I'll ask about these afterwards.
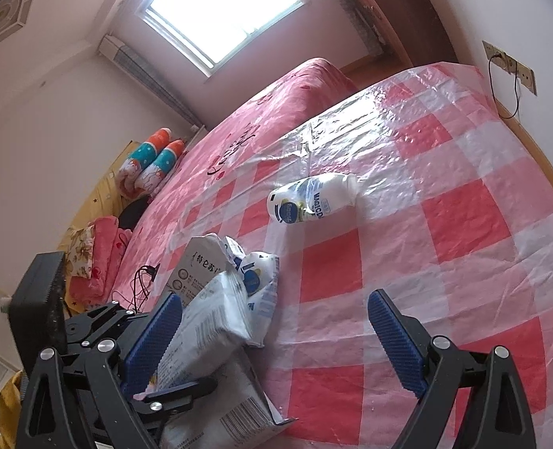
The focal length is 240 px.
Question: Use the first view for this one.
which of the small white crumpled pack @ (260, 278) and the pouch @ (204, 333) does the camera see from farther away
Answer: the small white crumpled pack

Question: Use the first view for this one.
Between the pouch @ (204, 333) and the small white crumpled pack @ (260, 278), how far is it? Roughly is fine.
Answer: approx. 8 centimeters

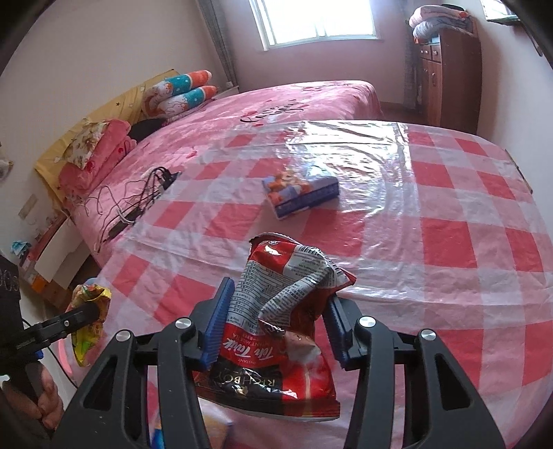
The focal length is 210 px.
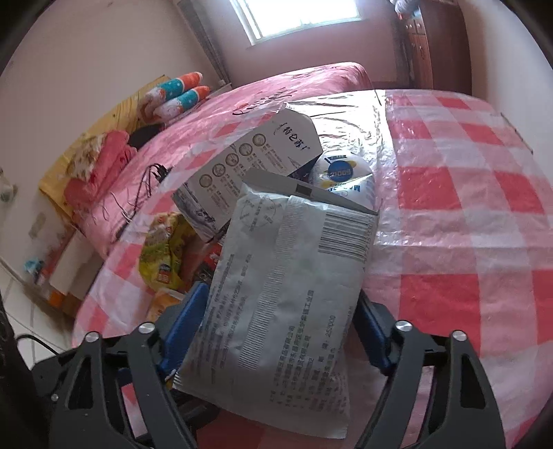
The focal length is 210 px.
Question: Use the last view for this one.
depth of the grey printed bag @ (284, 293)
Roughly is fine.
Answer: approx. 9 centimeters

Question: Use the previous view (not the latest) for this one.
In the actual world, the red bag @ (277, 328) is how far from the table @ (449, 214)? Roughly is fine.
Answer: approx. 20 centimeters

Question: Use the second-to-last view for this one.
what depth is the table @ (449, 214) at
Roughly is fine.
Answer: approx. 16 centimeters

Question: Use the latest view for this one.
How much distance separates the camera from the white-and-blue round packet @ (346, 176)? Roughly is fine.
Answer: approx. 16 centimeters

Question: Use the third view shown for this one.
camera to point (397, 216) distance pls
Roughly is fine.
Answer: approx. 14 centimeters

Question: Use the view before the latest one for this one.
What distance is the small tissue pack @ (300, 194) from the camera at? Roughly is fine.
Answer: approx. 20 centimeters

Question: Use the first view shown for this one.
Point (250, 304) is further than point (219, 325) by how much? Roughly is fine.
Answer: approx. 5 centimeters

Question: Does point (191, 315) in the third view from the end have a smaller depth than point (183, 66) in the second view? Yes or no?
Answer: yes

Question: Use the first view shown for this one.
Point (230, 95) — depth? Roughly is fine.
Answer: approx. 251 centimeters

